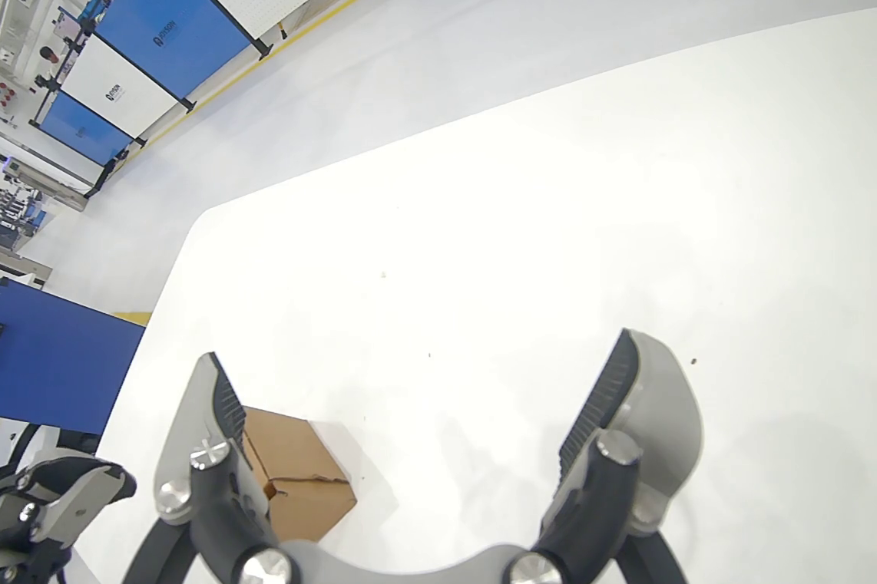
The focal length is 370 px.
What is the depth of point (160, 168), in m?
3.568
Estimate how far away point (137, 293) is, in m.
2.629
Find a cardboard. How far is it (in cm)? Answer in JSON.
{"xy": [305, 484], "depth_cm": 25.1}
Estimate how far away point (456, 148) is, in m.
0.366
